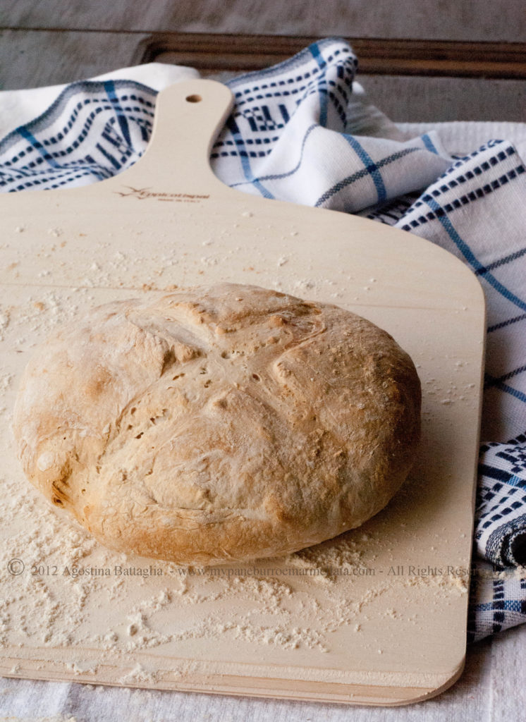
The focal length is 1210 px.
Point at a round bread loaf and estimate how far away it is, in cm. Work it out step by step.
Location: (218, 421)
Opposite edges: (13, 427), (418, 419)
Size in pixels = √((418 - 13)² + (427 - 419)²) = 405 px
True size ≈ 22.5 cm
Distance from the camera = focal length · true size / size in pixels = 1210 · 22.5 / 405 = 67.2 cm
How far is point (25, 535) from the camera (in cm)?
69.2
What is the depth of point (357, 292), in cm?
83.2
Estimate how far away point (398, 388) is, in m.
0.693
